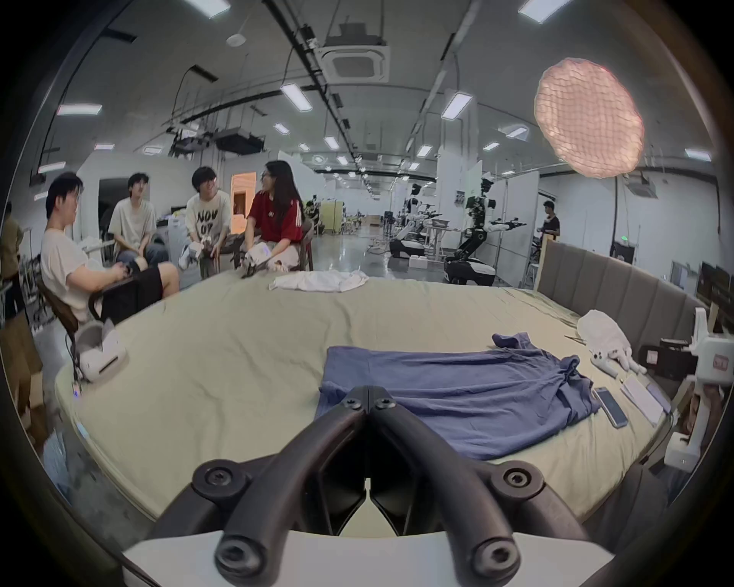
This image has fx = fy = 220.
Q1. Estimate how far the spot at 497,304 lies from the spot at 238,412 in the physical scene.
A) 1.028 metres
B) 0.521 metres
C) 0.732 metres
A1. A

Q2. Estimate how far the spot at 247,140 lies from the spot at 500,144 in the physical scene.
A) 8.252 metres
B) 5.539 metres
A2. A

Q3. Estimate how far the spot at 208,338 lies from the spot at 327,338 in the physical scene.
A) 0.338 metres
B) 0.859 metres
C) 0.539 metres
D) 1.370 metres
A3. A

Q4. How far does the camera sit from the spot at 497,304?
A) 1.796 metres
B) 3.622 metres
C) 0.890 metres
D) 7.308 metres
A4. C

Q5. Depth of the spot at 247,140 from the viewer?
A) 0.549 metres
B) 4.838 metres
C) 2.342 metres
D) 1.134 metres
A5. B

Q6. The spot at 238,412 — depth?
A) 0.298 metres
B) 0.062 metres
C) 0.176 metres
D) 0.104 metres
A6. A

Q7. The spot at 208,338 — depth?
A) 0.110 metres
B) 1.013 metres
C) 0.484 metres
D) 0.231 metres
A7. C

